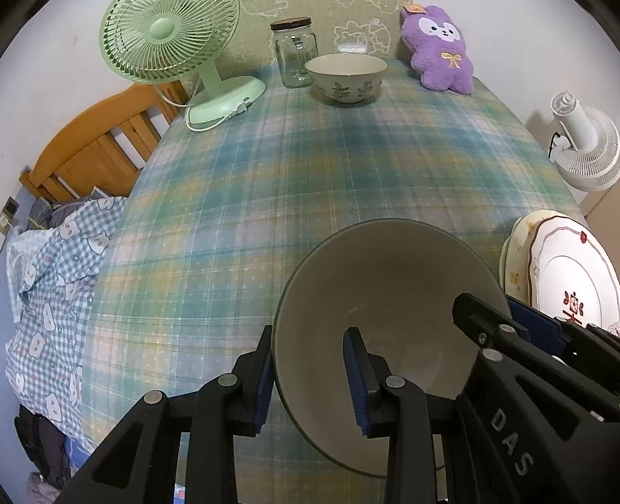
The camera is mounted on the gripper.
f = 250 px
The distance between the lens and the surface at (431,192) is 24.5 cm.
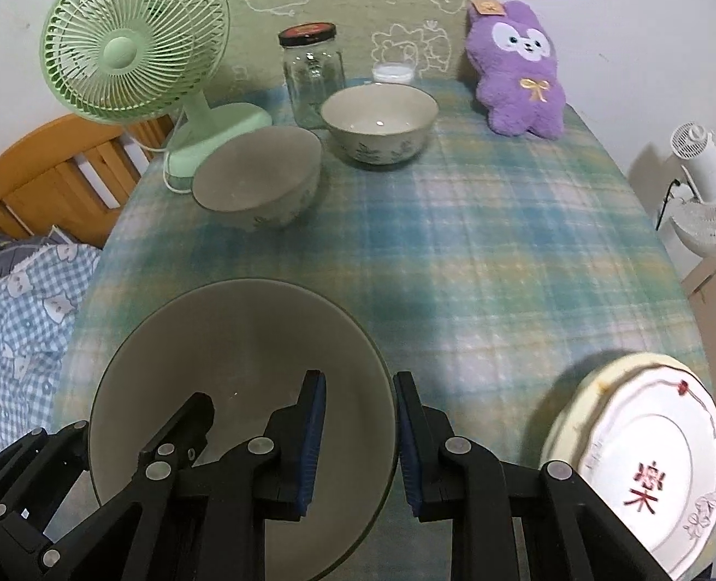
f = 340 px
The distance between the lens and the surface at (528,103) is 34.7 cm.
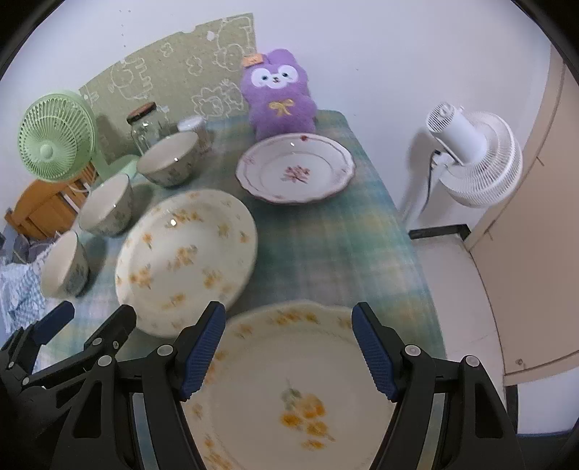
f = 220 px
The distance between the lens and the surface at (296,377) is 18.4 cm.
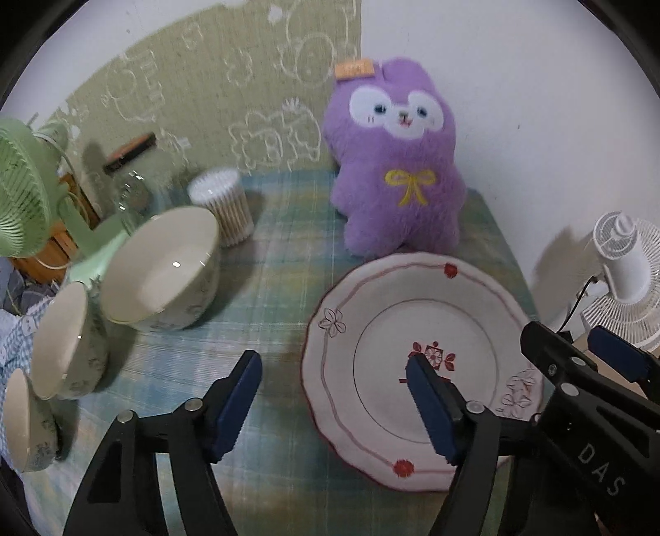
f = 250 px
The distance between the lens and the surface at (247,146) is 29.7 cm.
